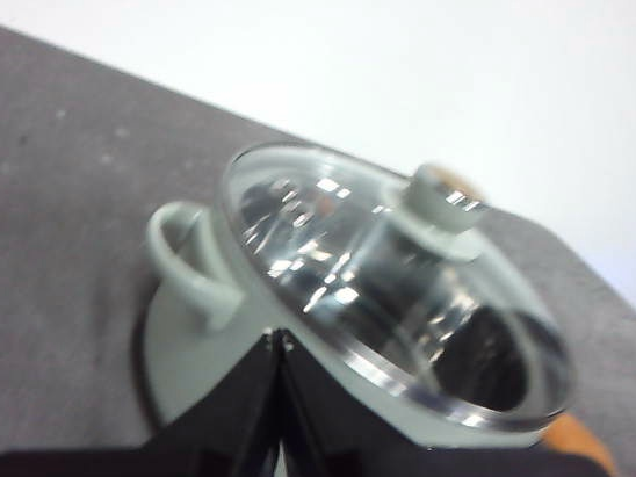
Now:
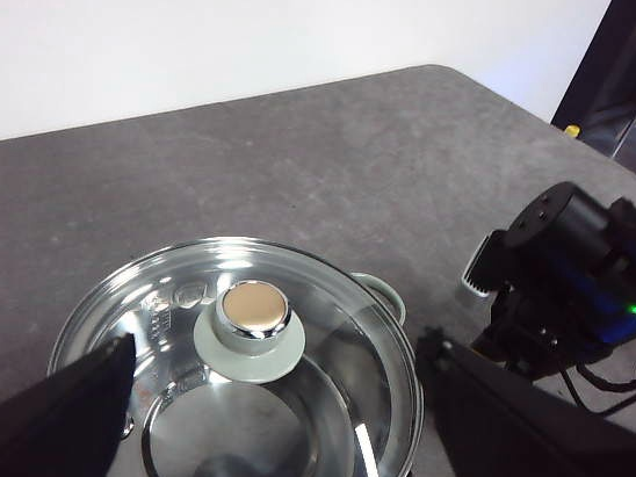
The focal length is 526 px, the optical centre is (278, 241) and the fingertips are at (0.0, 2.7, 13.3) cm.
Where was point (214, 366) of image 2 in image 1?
[396, 212]
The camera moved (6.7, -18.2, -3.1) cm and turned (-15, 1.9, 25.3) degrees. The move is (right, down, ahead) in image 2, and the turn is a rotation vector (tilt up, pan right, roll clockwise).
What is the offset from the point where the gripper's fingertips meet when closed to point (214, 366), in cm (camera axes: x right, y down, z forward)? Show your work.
In image 1: (396, 212)
Lens distortion: small
Without the rotation = (396, 212) rotated by (15, -1.9, -25.3) degrees = (329, 26)
Parallax in y = 26 - 366 = -340 px
Pixels from centre = 26 - 241 = -215 px
Depth = (focal length · move down - pixels from centre · move ahead) / parallax = (526 · (-18.2) - (-215) · (-3.1)) / (-340) = (-9573.2 - 666.5) / (-340) = -10239.7 / (-340) = 30.1 cm
Right of the camera = (x - centre x) · depth / focal length = (214 - 278) · 30.1 / 526 = -3.7 cm
Down from the camera = (y - centre y) · depth / focal length = (366 - 241) · 30.1 / 526 = 7.2 cm
From the fingertips = (right, down, depth) - fingertips = (-3.7, 7.2, 30.1) - (0.0, 2.7, 13.3) = (-3.7, 4.5, 16.8) cm
Between the fingers? no
